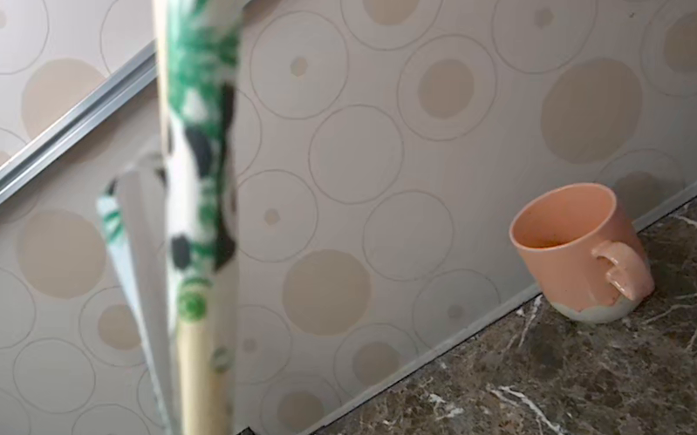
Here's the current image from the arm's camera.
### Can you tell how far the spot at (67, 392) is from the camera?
Depth: 68.1 cm.

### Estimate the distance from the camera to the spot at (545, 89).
It's about 68.5 cm away.

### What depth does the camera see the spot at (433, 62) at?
I'd estimate 64.9 cm.

